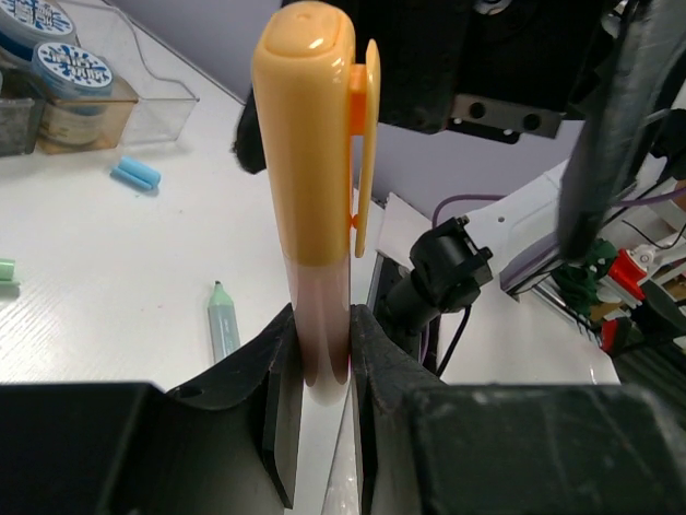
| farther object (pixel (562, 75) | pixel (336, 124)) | Pixel (562, 75) |
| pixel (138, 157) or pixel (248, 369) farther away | Pixel (138, 157) |
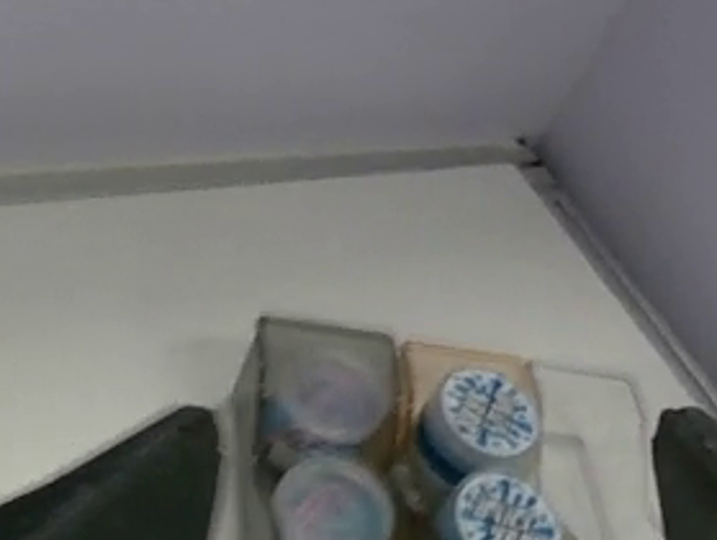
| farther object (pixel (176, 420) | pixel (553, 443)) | Pixel (553, 443) |
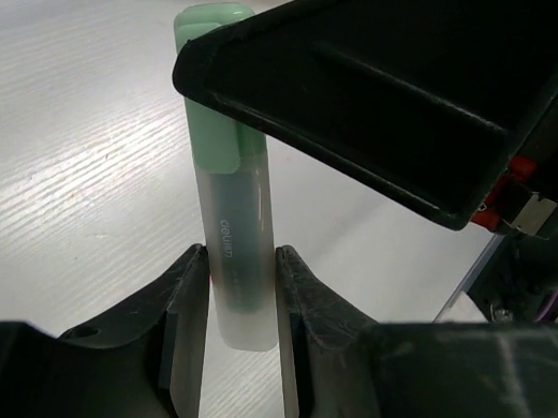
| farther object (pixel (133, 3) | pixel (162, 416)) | Pixel (133, 3) |
